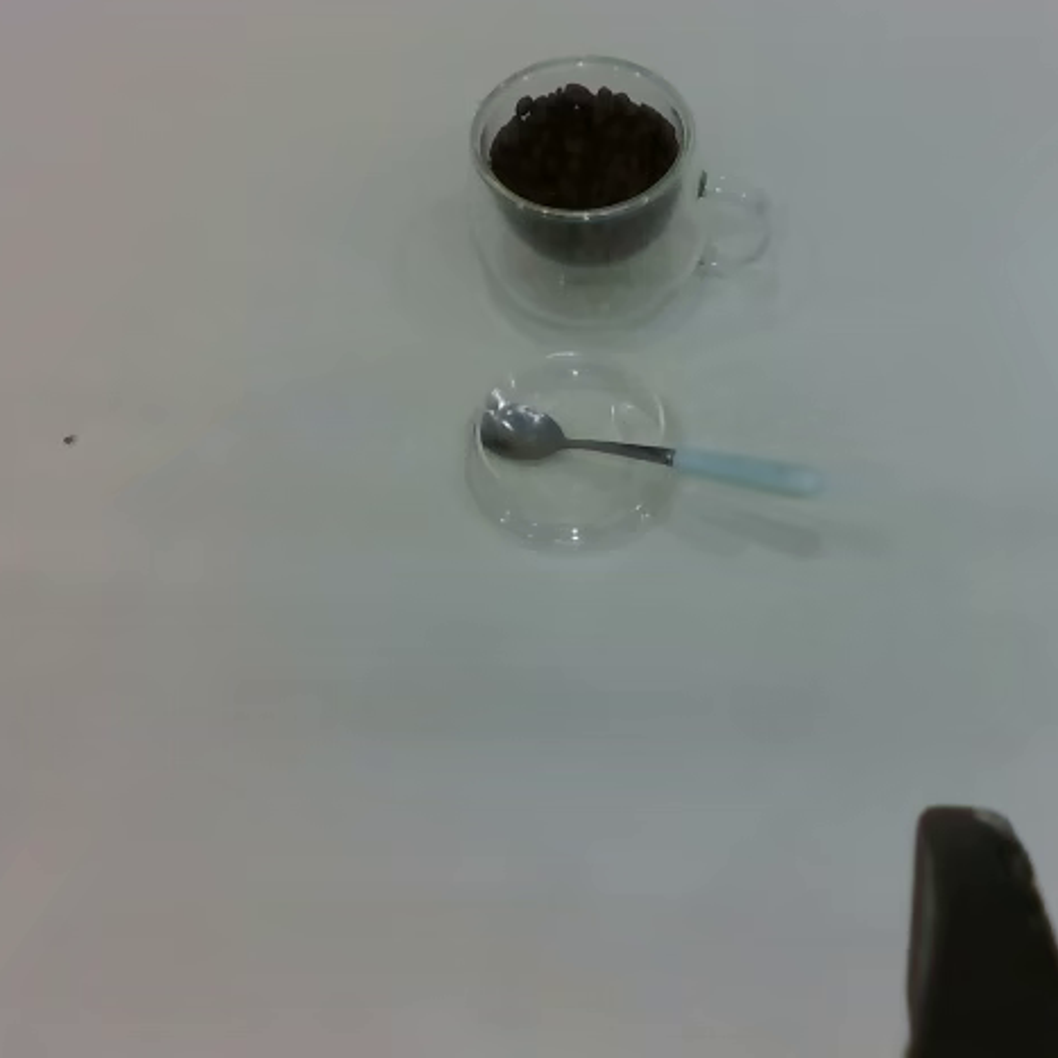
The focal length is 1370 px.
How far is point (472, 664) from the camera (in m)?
0.505
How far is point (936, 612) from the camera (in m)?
0.516
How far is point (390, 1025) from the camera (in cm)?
44.4
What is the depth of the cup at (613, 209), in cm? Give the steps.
Real span ≈ 10.7 cm
Edges: (539, 64), (661, 302)
Span in the image = √((661 − 539)² + (302 − 64)²) = 267 px
Depth = focal length × real span ÷ span in the image = 1370 × 10.7 ÷ 267 = 54.9 cm
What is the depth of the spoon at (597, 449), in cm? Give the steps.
Real span ≈ 13.5 cm
Edges: (478, 423), (808, 495)
Span in the image = √((808 − 478)² + (495 − 423)²) = 338 px
Depth = focal length × real span ÷ span in the image = 1370 × 13.5 ÷ 338 = 54.7 cm
